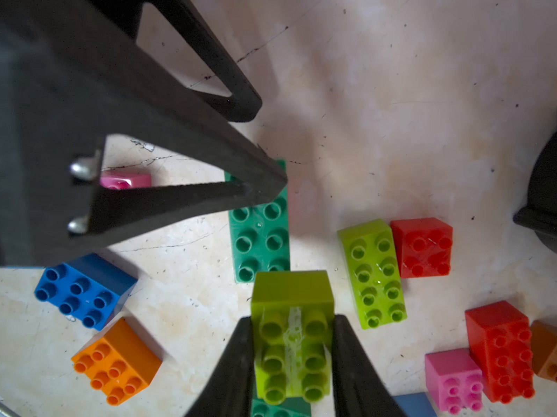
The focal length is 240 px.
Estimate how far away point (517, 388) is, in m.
0.173
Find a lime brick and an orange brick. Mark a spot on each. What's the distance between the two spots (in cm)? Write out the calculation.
Lime brick: pixel (366, 239), depth ≈ 14.9 cm
Orange brick: pixel (118, 362), depth ≈ 16.7 cm
Difference in the image plane ≈ 18.9 cm
Depth difference = 16.7 − 14.9 = 1.8 cm
Distance = √(difference in the image plane² + depth difference²) = √(18.9² + 1.8²) = 19.0 cm
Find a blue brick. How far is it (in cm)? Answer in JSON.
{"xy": [86, 286], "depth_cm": 15.3}
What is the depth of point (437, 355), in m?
0.188
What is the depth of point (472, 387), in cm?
17.3
